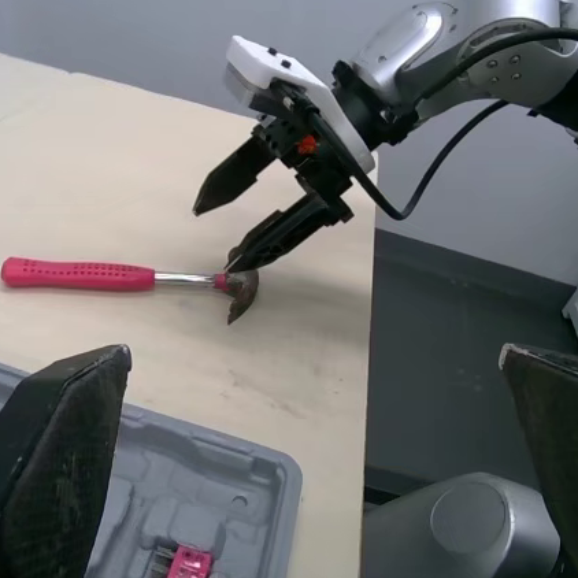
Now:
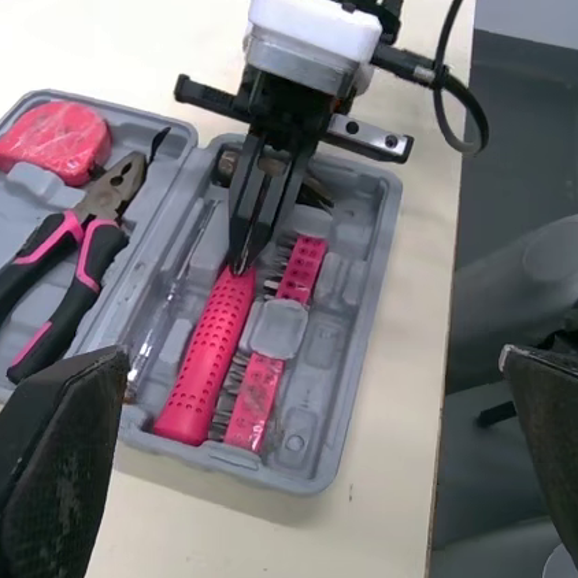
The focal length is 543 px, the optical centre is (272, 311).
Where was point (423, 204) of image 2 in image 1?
[325, 486]
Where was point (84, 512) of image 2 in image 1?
on the gripper
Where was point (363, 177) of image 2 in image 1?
[258, 461]
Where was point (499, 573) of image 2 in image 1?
out of view
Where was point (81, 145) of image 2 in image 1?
out of view
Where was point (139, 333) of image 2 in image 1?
out of view
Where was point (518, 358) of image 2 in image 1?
on the gripper
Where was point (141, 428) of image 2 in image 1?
out of view
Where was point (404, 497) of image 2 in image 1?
out of view
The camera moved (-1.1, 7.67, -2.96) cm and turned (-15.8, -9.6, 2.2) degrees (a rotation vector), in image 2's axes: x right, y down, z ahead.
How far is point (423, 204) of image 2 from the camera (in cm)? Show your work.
Same point in image 1: (325, 486)
Lens distortion: small
Without the rotation = (325, 486) rotated by (15.8, 9.6, -2.2) degrees = (419, 329)
Shift in y = 329 − 204 = 125 px
Pixels from centre = 329 − 311 = 18 px
Depth = (focal length × move down − pixels from centre × move ahead) ÷ shift = (543 × 7.67 − 18 × (-2.96)) ÷ 125 = (4164.81 − (-53.28)) ÷ 125 = 4218.09 ÷ 125 = 33.7 cm
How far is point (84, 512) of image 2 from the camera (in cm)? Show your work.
Same point in image 1: it moves with the camera, so can't triangulate
Depth ≈ 7.6 cm
